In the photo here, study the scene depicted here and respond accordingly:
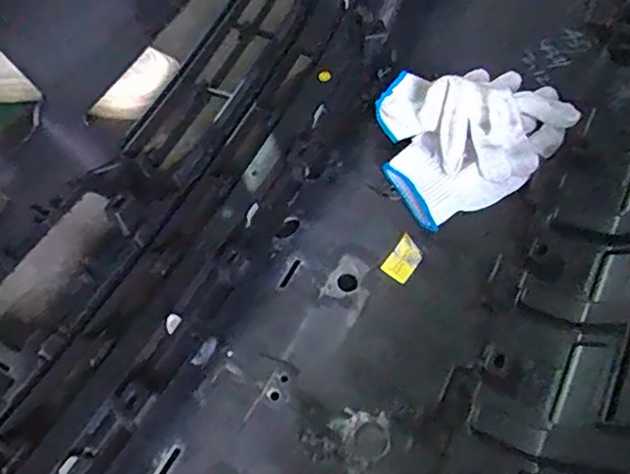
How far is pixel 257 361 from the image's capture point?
0.461 meters

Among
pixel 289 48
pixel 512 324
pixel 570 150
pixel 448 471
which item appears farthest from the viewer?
pixel 289 48

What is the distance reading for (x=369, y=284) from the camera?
1.658 ft

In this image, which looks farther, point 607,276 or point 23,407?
point 607,276

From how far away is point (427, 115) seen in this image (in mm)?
533

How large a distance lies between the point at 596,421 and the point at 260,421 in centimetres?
24.7

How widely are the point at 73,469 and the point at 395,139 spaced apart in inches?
15.54

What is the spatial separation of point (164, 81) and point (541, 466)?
0.532m

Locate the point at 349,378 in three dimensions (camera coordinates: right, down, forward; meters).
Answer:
(0.028, 0.114, 0.462)

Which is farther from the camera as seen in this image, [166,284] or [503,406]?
[166,284]

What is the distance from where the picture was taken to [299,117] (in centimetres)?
57.5

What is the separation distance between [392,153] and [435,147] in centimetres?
4.6

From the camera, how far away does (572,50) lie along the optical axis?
615mm

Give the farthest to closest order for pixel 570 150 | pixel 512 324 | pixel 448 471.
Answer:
1. pixel 570 150
2. pixel 512 324
3. pixel 448 471

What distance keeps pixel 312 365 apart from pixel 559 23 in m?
0.481

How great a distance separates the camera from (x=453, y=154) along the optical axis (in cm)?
53.1

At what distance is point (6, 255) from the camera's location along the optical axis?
50.8 centimetres

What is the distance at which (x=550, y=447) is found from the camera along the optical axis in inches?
16.28

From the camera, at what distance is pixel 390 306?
1.628ft

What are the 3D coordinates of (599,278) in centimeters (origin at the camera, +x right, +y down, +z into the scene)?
(24.7, 3.6, 48.8)

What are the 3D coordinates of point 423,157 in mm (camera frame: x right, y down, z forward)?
(105, -77, 547)

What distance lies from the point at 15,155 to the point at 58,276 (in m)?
0.115

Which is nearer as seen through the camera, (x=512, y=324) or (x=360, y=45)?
(x=512, y=324)
